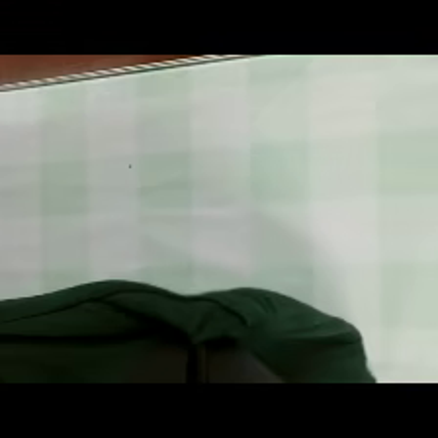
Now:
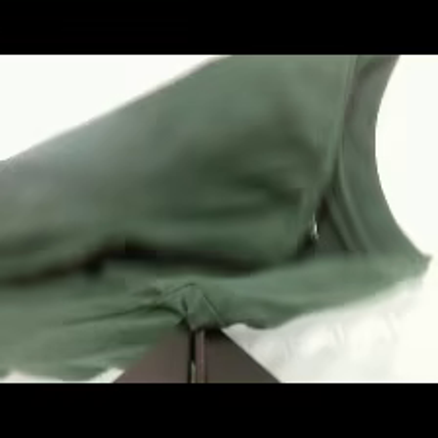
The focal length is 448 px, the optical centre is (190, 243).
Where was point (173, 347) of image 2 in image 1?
on the gripper
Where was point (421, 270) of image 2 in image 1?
out of view
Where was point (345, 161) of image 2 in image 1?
out of view
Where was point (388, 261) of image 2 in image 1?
out of view
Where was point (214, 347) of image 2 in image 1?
on the gripper
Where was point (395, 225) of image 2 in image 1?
out of view
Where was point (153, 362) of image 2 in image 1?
on the gripper
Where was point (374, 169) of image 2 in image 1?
out of view
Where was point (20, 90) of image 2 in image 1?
out of view
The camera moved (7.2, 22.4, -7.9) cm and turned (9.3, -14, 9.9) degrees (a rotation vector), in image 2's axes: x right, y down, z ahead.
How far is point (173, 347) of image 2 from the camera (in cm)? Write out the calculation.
In image 1: it moves with the camera, so can't triangulate
Depth by eye ≈ 15.9 cm
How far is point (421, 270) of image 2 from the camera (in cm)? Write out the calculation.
In image 1: out of view, so can't triangulate
Depth by eye ≈ 28.4 cm
